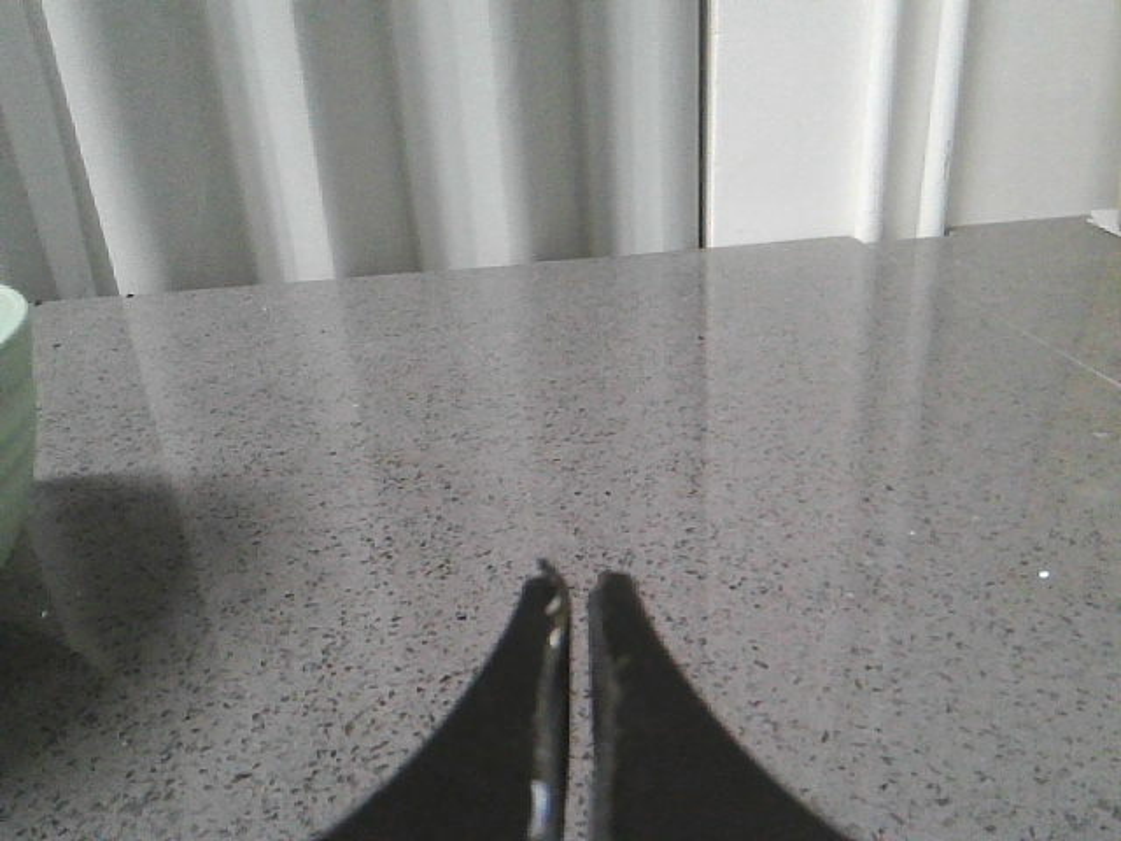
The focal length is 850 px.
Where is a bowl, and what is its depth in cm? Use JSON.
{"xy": [11, 421], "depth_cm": 23.8}
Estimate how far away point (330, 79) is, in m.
0.605
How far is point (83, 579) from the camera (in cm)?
29.8
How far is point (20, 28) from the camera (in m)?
0.585
